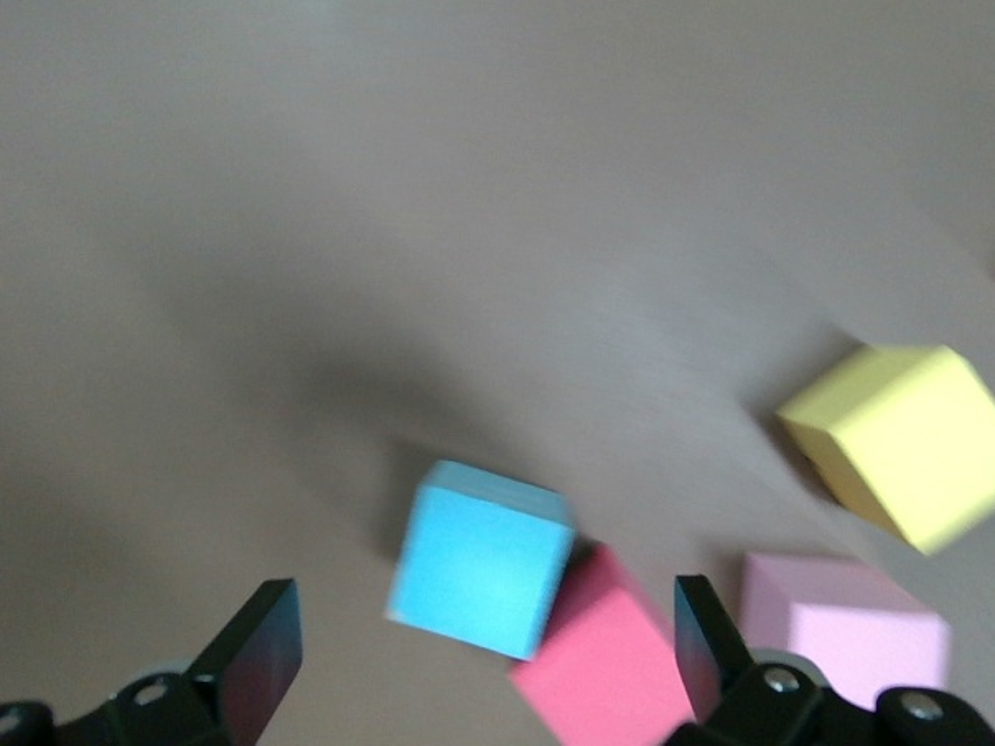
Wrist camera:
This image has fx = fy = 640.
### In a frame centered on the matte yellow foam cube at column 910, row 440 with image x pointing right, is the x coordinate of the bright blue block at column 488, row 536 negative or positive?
negative

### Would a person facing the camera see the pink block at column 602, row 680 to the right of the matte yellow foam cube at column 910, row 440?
yes

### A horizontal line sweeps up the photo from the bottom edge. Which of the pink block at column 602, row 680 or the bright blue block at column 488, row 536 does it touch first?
the pink block

